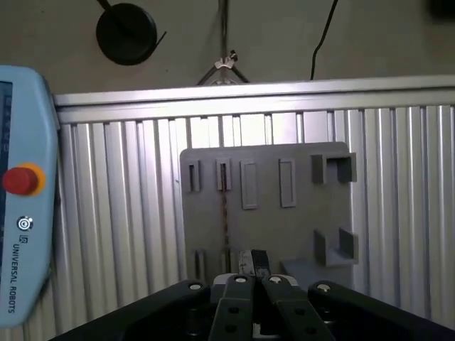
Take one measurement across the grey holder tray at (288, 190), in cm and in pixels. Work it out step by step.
Real size ≈ 20.6 cm
Edge pixels: (184, 216), (349, 213)
Apparent size = √((349 − 184)² + (216 − 213)²) = 165 px
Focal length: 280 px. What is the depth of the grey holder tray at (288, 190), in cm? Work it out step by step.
Depth = focal length × real size / apparent size = 280 × 20.6 / 165 = 35.0 cm
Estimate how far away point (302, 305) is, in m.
0.10
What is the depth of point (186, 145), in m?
0.35
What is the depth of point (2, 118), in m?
0.31
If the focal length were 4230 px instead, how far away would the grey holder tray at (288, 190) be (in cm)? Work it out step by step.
Depth = focal length × real size / apparent size = 4230 × 20.6 / 165 = 528.1 cm
